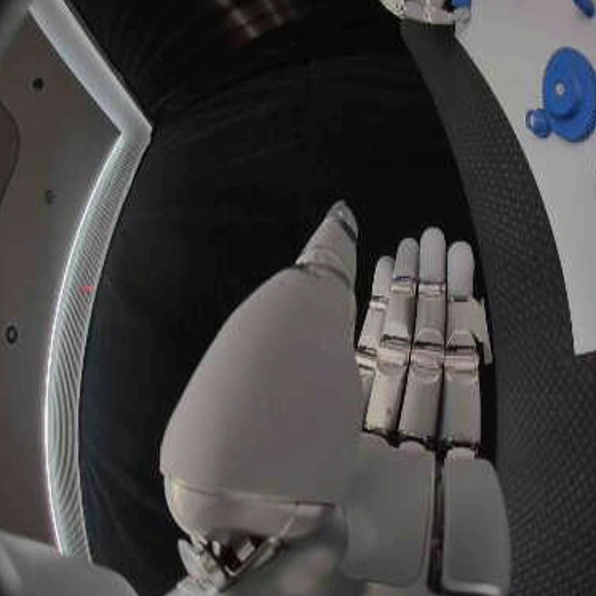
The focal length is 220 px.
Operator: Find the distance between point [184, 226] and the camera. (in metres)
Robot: 1.083
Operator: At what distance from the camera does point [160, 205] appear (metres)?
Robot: 1.249
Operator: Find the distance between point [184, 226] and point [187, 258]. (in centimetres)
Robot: 18.5
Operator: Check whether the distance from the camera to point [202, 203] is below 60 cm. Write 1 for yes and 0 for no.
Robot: 0
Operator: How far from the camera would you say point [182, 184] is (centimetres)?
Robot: 120.1
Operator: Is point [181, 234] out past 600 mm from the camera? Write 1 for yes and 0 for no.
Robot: 1
